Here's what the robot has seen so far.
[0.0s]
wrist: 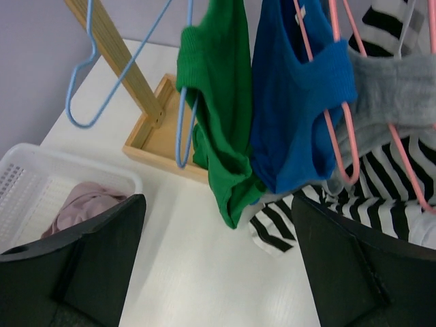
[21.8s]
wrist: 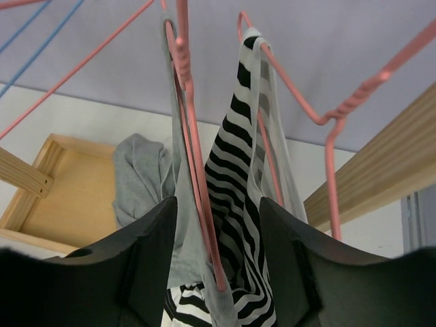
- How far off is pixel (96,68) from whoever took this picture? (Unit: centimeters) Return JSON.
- {"value_cm": 58.8}
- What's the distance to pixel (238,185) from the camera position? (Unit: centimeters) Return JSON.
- {"value_cm": 42.0}
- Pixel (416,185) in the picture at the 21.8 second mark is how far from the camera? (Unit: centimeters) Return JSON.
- {"value_cm": 15.3}
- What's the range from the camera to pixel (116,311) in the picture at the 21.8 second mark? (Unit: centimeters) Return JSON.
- {"value_cm": 6.4}
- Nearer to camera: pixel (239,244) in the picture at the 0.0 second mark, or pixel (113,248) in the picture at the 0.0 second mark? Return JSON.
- {"value": "pixel (113,248) in the picture at the 0.0 second mark"}
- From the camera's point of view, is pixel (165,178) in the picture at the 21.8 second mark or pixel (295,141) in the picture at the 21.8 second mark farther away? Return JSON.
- {"value": "pixel (295,141) in the picture at the 21.8 second mark"}
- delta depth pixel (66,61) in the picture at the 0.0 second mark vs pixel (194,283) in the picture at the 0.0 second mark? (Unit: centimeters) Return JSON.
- {"value_cm": 24.6}
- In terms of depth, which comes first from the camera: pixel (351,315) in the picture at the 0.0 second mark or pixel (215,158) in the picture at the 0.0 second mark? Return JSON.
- {"value": "pixel (351,315) in the picture at the 0.0 second mark"}
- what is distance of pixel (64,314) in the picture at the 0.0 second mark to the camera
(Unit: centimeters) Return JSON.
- {"value_cm": 7.4}
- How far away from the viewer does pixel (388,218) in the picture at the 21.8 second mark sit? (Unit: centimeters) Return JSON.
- {"value_cm": 60.5}
